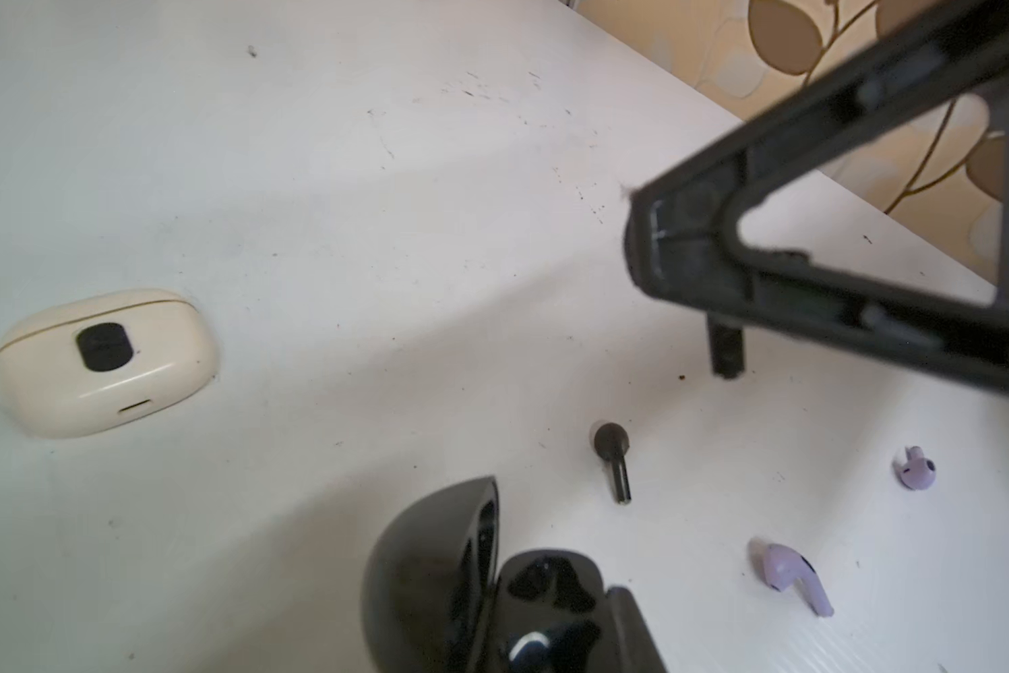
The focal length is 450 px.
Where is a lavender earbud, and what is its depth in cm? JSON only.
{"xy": [787, 566], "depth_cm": 18.0}
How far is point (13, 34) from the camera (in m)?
0.270
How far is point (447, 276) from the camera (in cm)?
24.3
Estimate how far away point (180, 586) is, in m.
0.133
